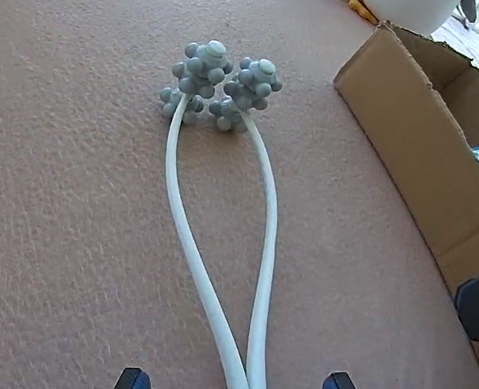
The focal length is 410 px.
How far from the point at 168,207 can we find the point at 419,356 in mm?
152

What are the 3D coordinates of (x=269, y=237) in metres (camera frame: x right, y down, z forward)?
(0.014, 0.020, 0.188)

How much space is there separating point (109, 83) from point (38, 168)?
0.07m

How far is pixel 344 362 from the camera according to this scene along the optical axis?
171 millimetres

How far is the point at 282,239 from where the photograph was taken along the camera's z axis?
0.19m

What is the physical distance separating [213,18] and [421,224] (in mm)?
203

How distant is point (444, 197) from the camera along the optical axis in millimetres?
231

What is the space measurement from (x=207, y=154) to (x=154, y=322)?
0.09 m

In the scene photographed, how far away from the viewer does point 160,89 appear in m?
0.21

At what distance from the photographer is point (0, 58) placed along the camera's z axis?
0.18 meters

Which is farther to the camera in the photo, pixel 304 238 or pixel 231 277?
pixel 304 238

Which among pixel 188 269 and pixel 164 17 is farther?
pixel 164 17

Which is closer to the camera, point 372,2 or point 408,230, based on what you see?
point 408,230

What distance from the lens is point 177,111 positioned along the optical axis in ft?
0.65

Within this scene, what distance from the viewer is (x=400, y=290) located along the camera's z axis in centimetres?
21.4

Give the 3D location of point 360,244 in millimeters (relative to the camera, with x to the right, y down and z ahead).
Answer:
(66, 26, 218)

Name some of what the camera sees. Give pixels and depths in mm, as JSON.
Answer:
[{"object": "cardboard box", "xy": [428, 188], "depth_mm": 241}, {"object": "massager", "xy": [235, 282], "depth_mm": 169}]

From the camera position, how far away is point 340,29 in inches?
14.90
